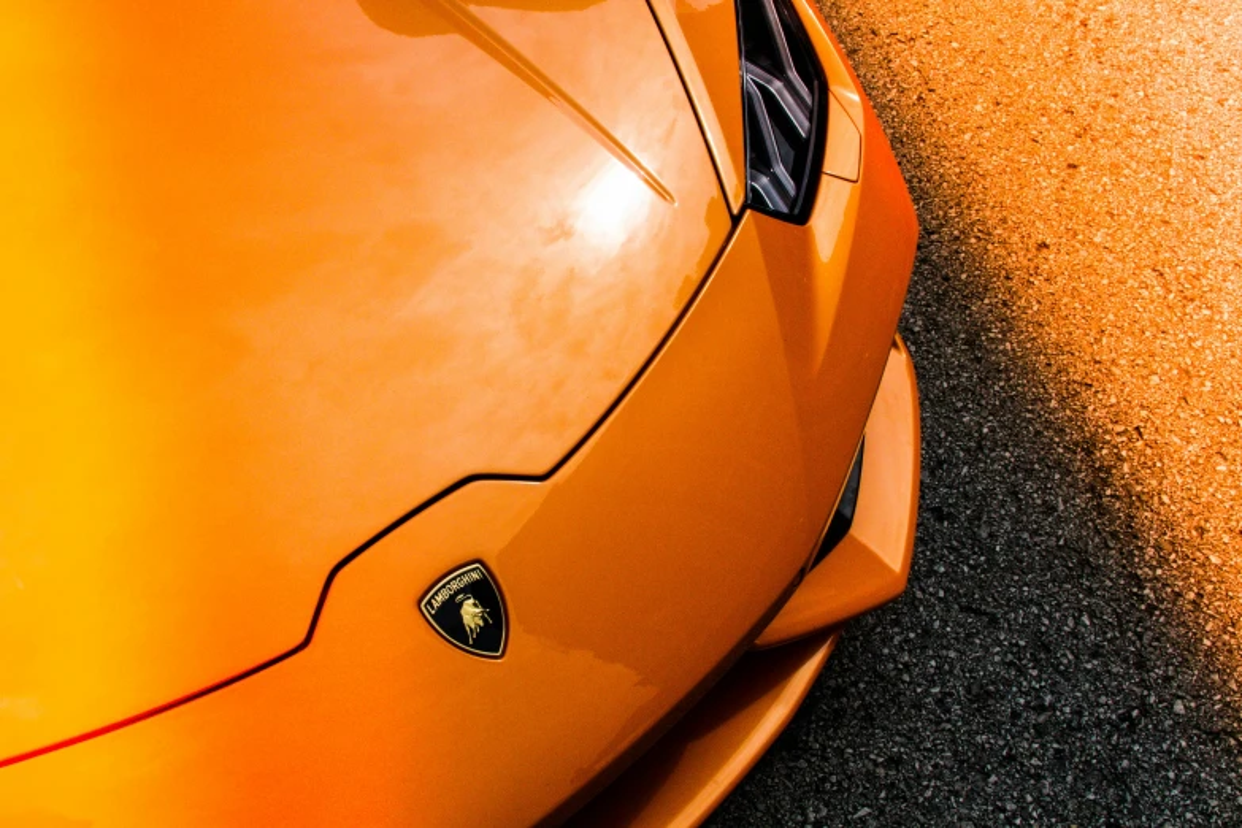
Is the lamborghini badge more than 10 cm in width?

No.

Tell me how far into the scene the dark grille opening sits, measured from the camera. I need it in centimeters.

158

